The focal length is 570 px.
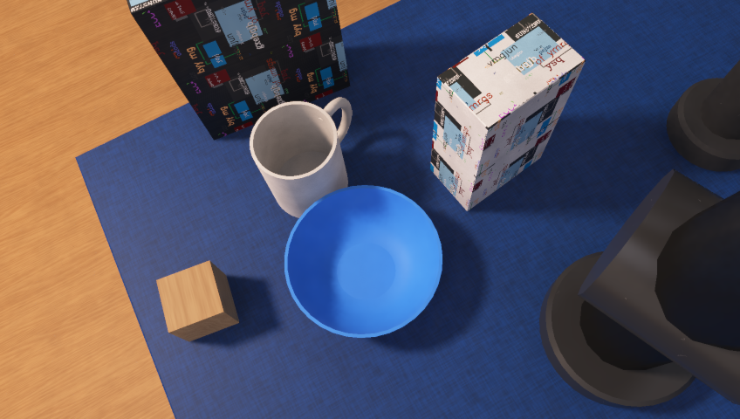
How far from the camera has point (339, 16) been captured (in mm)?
1846

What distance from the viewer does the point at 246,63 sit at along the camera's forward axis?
1.787 feet

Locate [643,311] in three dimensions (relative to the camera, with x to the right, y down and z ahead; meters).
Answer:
(0.165, 0.061, 0.344)

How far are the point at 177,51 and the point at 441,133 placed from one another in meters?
0.24

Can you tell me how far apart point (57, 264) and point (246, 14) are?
1373mm

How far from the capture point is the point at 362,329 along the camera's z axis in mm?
517

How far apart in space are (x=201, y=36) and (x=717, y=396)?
0.55 m

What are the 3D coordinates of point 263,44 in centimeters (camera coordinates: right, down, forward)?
(-9.9, -15.4, 53.2)

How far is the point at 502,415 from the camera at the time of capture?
50.8 cm

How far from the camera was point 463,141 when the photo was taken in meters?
0.48

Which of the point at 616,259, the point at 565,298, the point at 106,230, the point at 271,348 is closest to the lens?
the point at 616,259

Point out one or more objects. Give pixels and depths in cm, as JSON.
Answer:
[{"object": "box", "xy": [500, 108], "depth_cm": 43.2}, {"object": "block", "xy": [197, 301], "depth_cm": 51.3}, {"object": "bowl", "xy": [363, 261], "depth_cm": 56.6}, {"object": "mug", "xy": [300, 151], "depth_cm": 61.1}]

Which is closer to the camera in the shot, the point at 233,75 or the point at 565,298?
the point at 565,298

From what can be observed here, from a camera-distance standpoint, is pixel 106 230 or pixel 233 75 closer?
pixel 233 75

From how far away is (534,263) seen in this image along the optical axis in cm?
55.8

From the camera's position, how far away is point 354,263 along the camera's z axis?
566 mm

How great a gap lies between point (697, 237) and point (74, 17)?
2.11m

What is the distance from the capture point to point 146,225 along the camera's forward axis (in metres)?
0.60
